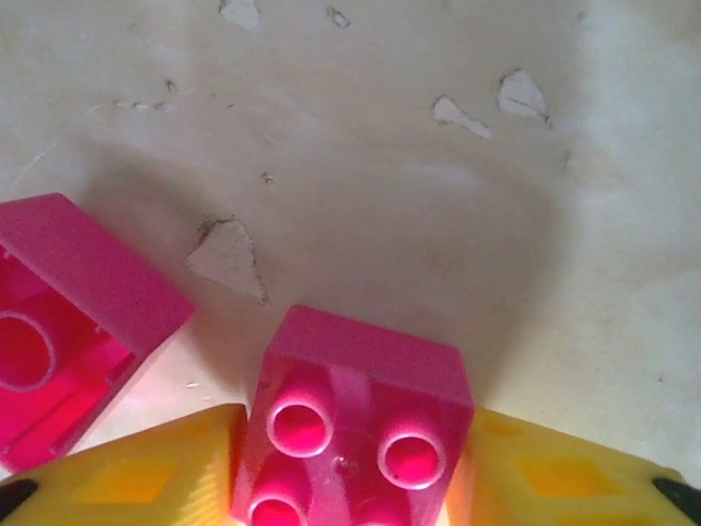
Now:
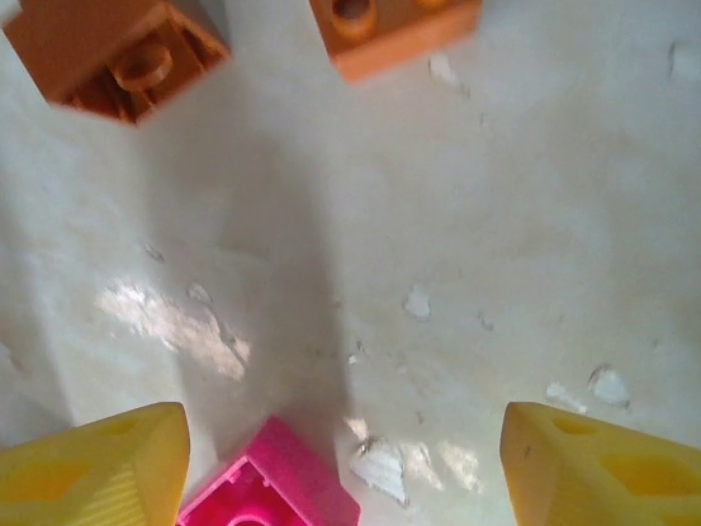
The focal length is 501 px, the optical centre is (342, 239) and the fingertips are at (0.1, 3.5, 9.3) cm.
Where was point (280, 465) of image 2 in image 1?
[45, 239]
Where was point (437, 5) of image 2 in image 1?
out of view
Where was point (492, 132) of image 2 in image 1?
out of view
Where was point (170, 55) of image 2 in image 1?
out of view
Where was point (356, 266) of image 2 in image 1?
out of view
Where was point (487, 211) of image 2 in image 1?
out of view
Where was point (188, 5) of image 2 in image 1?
out of view
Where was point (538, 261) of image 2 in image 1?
out of view
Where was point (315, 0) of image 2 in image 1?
out of view
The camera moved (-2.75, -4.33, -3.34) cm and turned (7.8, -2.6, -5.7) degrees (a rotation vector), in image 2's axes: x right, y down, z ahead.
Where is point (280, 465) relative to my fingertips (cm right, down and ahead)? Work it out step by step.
Same point in image 1: (45, 239)
Lens distortion: small
With the camera's turn undone = (45, 239) rotated by (-7.8, 2.6, 5.7) degrees = (72, 279)
Parallax in x = 72 - 280 = -208 px
Pixels from centre = 72 - 342 = -270 px
Depth = (focal length * move right - pixels from centre * move ahead) / parallax = (501 * (-2.75) - (-270) * (-3.34)) / (-208) = (-1377.75 - 901.8) / (-208) = -2279.55 / (-208) = 11.0 cm
Right of the camera = (x - centre x) * depth / focal length = (280 - 342) * 11.0 / 501 = -1.4 cm
Down from the camera = (y - centre y) * depth / focal length = (465 - 239) * 11.0 / 501 = 5.0 cm
From the fingertips = (right, down, depth) - fingertips = (-1.4, 5.0, 11.0) - (0.1, 3.5, 9.3) = (-1.5, 1.5, 1.7) cm
Is that point where the fingertips would close? no
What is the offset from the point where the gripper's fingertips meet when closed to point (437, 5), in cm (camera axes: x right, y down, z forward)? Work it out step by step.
Same point in image 1: out of view, so can't triangulate
Estimated depth ~ 9.4 cm
Right of the camera = (x - centre x) * depth / focal length = (437 - 342) * 9.4 / 501 = 1.8 cm
Down from the camera = (y - centre y) * depth / focal length = (5 - 239) * 9.4 / 501 = -4.4 cm
From the fingertips = (right, down, depth) - fingertips = (1.8, -4.4, 9.4) - (0.1, 3.5, 9.3) = (1.7, -7.9, 0.1) cm
Is that point where the fingertips would close? no
